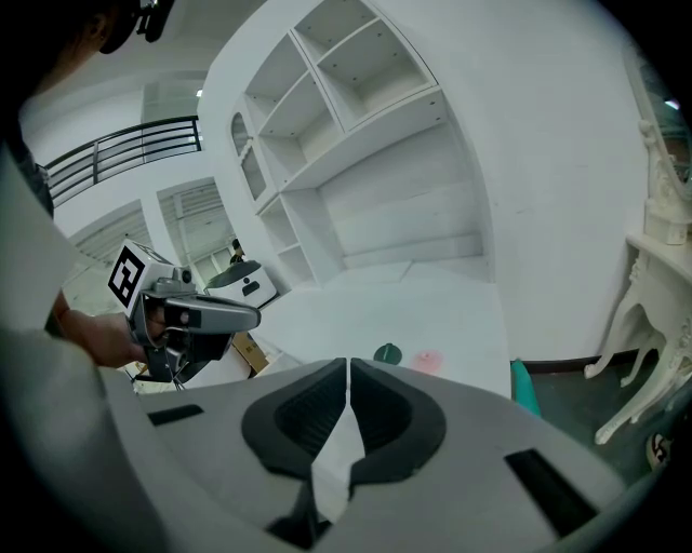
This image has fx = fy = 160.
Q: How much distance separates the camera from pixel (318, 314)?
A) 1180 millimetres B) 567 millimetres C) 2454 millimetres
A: B
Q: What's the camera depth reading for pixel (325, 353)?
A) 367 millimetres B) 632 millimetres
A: A
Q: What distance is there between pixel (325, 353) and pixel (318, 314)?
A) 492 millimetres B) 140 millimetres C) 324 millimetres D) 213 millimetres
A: D
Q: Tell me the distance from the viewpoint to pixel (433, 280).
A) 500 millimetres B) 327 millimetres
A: A
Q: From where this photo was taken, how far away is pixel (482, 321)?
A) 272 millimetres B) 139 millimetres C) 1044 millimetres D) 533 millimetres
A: A
